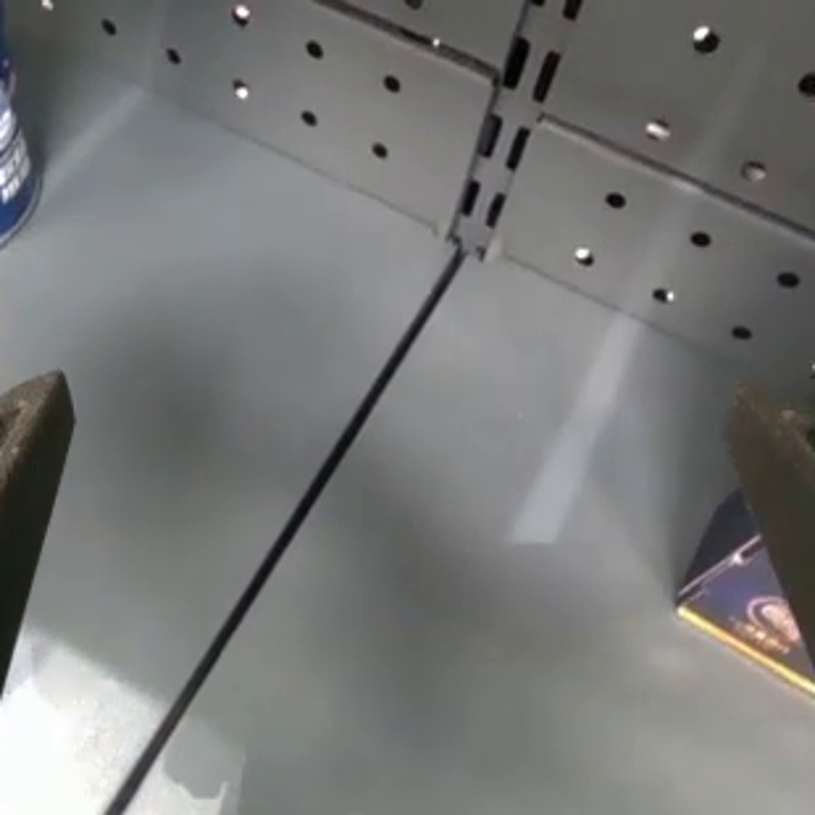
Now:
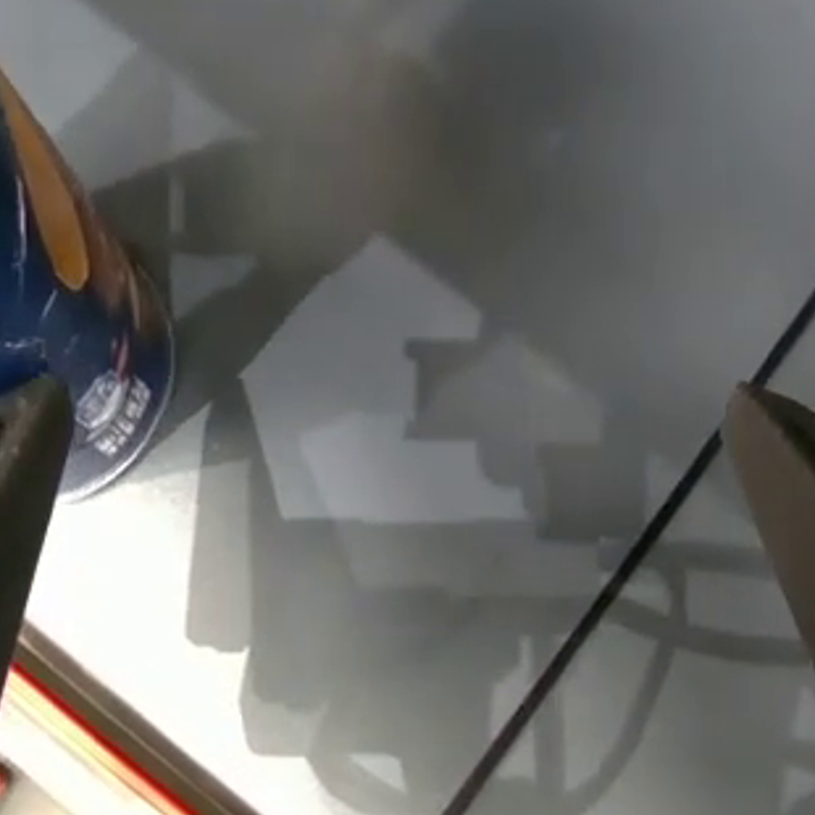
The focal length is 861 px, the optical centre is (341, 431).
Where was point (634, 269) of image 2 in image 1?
[125, 507]
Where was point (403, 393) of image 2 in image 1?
out of view
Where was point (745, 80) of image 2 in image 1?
[228, 323]
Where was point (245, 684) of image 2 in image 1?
out of view
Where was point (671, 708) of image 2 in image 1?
out of view
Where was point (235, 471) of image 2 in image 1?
out of view
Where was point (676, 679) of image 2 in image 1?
out of view
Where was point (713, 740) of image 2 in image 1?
out of view
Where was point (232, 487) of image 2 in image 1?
out of view
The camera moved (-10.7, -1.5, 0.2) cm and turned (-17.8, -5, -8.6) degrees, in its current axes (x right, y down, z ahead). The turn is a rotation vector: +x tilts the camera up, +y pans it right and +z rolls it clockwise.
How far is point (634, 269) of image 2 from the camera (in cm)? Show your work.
Same point in image 1: (125, 507)
Lens distortion: small
Without the rotation = (125, 507) rotated by (17.8, 5, 8.6) degrees = (210, 210)
Disparity in x = 210 − 634 = -424 px
Pixels from centre = 210 − 341 = -131 px
Depth = (focal length × move right − pixels from centre × move ahead) ÷ disparity = (861 × (-10.7) − (-131) × 0.2) ÷ (-424) = (-9212.7 − (-26.2)) ÷ (-424) = -9186.5 ÷ (-424) = 21.7 cm
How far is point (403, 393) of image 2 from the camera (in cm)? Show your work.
Same point in image 1: out of view, so can't triangulate
Depth ≈ 21.3 cm
